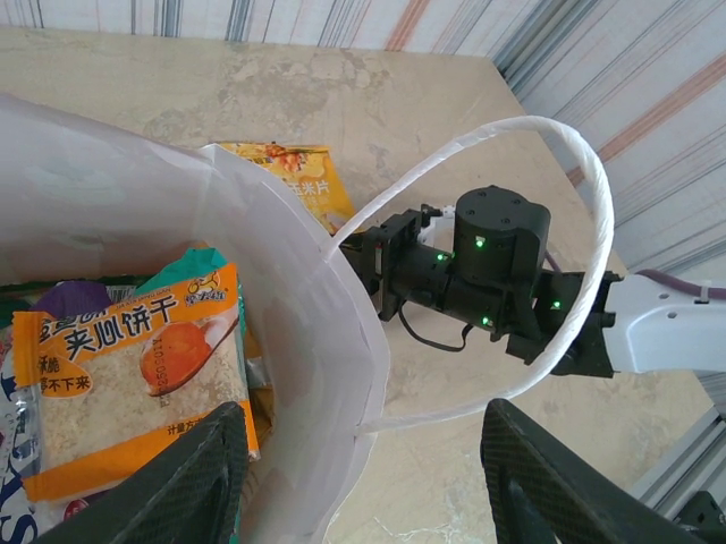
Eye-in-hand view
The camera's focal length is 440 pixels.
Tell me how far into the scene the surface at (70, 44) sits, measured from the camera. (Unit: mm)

approximately 468 millimetres

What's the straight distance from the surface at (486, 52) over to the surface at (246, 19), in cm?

approximately 48.0 centimetres

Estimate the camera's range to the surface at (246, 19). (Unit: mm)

approximately 558 millimetres

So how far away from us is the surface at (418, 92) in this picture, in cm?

approximately 69.8 centimetres

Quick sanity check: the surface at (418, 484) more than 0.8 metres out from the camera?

no

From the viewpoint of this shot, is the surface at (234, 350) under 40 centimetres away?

yes

